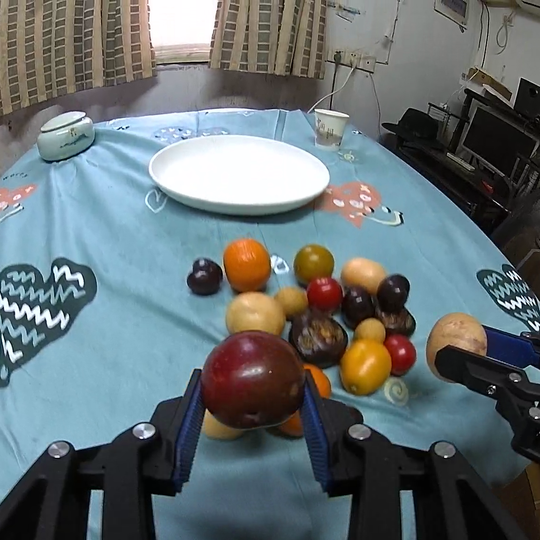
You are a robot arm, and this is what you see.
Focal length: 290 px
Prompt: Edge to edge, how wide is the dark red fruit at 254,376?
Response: 37 millimetres, roughly.

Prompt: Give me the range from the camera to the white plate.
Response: 409 millimetres, roughly.

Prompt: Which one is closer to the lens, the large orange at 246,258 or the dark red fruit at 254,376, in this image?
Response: The dark red fruit is closest.

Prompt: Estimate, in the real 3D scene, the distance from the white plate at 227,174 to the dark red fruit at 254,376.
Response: Straight line: 381 millimetres.

